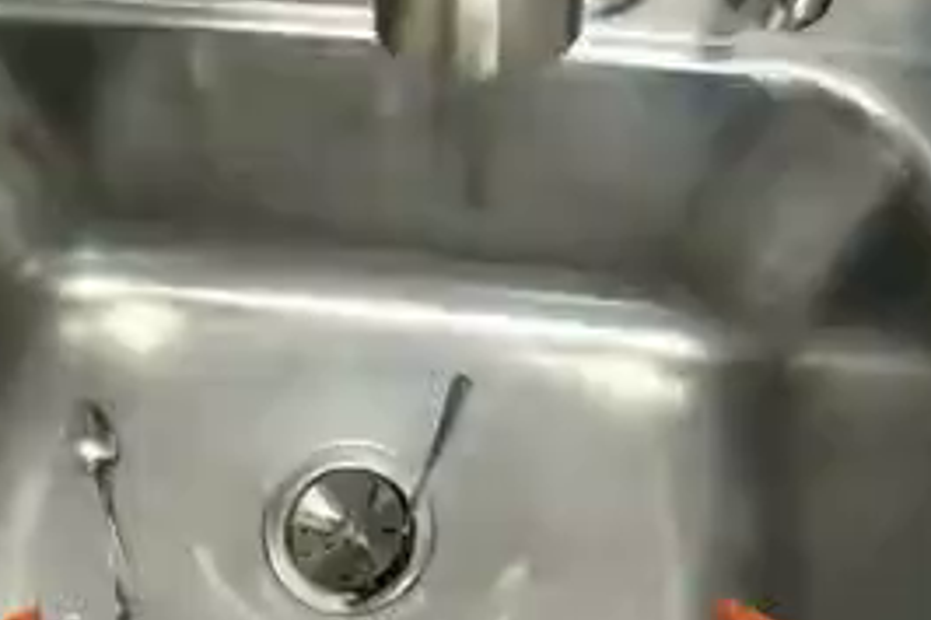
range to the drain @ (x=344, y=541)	54 cm.
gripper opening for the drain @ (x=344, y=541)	10 cm.
